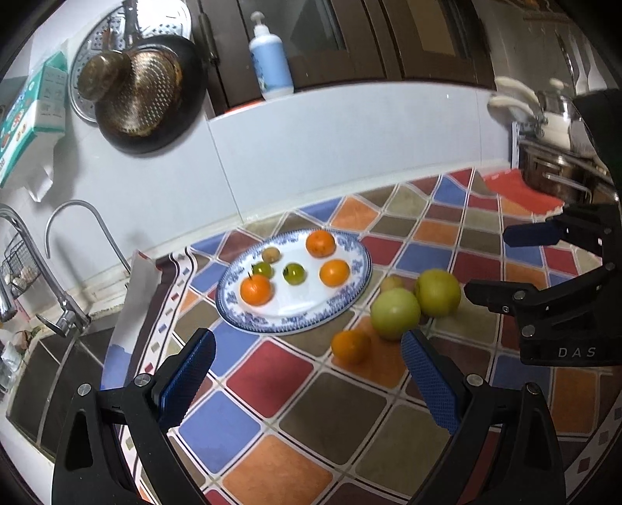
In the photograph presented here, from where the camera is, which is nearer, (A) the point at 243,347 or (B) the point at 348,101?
(A) the point at 243,347

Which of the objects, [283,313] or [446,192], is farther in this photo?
[446,192]

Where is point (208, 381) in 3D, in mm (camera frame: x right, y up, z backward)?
(-106, -126, -218)

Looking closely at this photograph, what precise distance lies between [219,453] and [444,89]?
68.0 cm

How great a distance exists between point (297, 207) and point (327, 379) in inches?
12.31

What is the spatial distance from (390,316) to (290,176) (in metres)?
0.32

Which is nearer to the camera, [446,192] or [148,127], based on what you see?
[148,127]

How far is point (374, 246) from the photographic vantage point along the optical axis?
35.0 cm

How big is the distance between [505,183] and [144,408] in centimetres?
69.8

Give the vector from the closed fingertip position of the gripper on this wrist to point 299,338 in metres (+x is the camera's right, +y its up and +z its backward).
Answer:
(-0.008, -0.045, -0.114)

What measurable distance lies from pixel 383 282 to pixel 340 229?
181 millimetres

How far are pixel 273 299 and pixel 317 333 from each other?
0.08 m

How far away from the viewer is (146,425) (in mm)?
43

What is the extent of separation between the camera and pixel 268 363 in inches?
8.92

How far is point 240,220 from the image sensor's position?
0.44 metres

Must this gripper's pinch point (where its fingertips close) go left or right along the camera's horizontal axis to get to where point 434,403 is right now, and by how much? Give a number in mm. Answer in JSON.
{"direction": "right", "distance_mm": 47}

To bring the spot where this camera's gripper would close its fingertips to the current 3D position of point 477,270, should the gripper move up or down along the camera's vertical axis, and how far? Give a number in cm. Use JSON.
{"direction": "up", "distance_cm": 2.6}

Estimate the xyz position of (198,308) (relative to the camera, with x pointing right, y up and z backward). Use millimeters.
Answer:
(-162, -67, -325)

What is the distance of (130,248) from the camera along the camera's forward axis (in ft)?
1.37

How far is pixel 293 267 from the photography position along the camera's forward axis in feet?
1.01

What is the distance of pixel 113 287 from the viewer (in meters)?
0.44

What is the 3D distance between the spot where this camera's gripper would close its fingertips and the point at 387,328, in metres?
0.10

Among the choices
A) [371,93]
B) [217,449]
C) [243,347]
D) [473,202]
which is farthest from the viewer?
[473,202]

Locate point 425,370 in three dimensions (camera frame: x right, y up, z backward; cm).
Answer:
(4.7, -4.3, -8.0)

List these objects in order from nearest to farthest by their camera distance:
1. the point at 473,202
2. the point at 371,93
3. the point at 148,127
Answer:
the point at 148,127 → the point at 371,93 → the point at 473,202

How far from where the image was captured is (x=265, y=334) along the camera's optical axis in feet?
0.79

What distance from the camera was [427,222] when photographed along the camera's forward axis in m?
0.37
